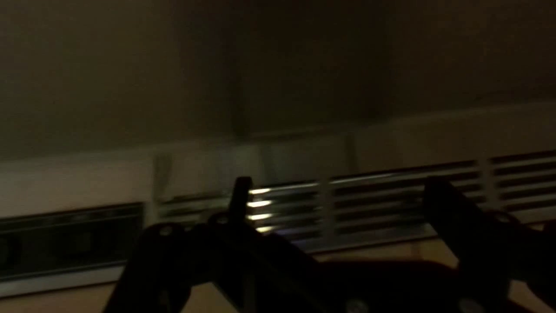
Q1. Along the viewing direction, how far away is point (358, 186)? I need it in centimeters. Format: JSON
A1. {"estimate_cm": 17.0}

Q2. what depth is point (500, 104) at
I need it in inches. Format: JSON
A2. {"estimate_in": 7.0}

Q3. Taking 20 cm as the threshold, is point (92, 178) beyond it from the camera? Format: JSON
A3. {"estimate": false}

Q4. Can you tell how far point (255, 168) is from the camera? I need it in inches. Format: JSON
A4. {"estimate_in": 6.7}

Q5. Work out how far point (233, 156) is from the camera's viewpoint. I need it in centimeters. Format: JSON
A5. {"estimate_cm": 17.0}

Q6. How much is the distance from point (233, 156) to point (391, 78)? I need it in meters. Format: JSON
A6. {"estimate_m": 0.088}

